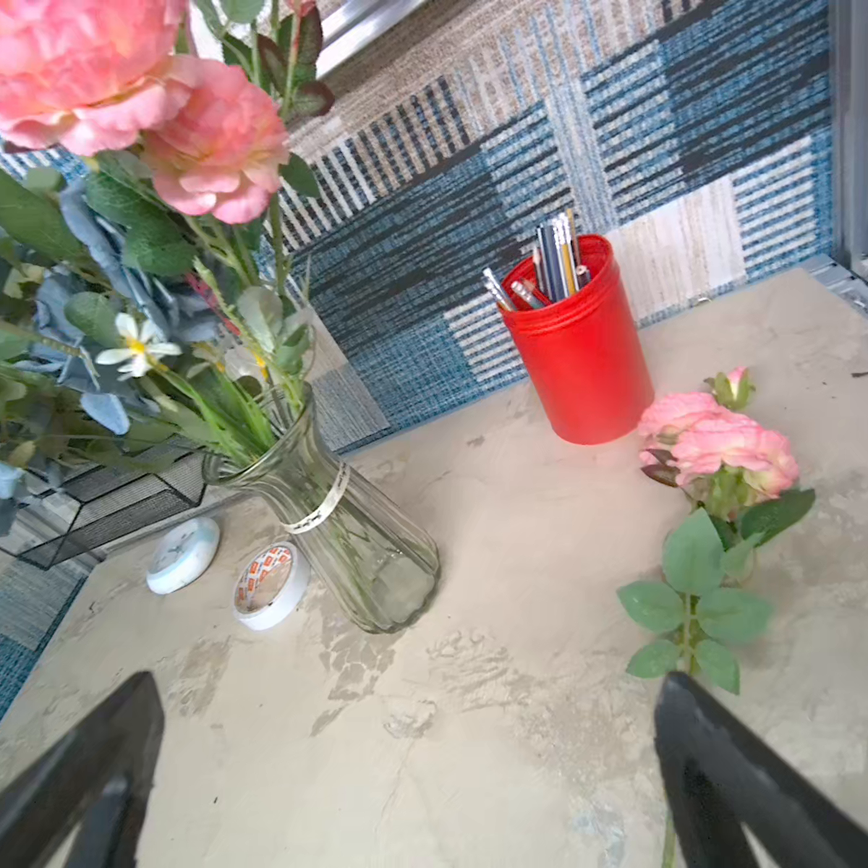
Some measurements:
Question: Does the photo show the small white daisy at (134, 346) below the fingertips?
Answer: No.

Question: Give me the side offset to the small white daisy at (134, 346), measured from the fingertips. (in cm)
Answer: Measured sideways from the fingers, the position of the small white daisy at (134, 346) is 16 cm left.

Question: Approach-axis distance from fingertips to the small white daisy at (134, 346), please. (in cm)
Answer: Projected onto the approach axis, the distance from the fingertips to the small white daisy at (134, 346) comes to 19 cm.

